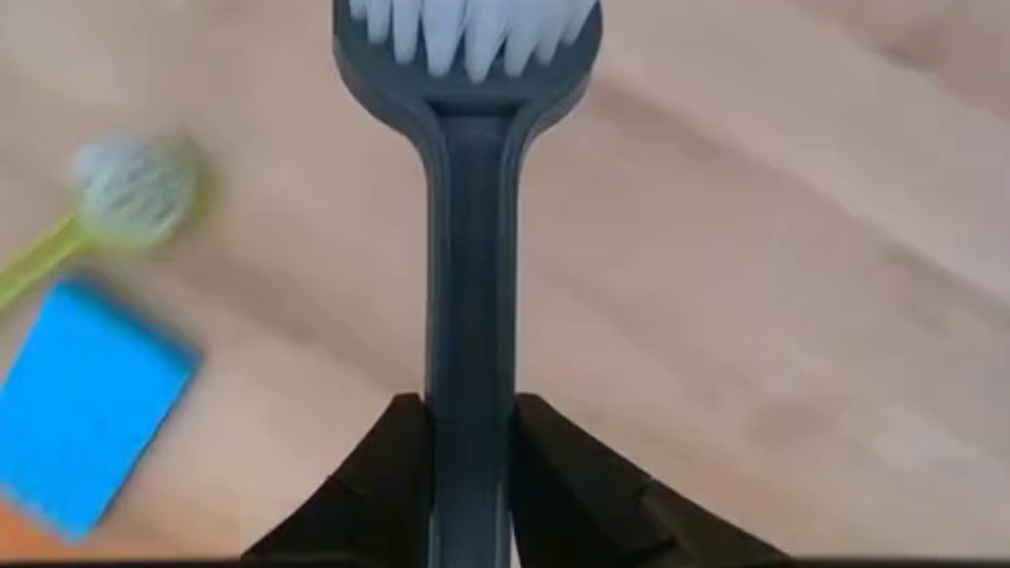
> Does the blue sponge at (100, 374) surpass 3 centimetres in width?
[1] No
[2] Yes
[2]
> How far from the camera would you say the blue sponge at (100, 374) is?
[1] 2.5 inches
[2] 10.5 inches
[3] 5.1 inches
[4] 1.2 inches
[2]
